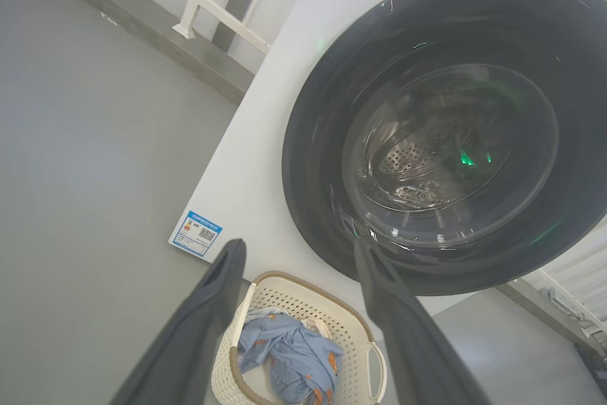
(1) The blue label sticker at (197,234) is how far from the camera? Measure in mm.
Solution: ~510 millimetres.
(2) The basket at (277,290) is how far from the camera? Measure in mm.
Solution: ~532 millimetres.
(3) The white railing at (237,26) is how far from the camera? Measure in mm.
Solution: ~850 millimetres.
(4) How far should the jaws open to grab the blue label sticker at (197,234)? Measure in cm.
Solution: ~6.2 centimetres.
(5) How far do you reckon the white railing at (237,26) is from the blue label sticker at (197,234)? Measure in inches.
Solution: ~27.2 inches.
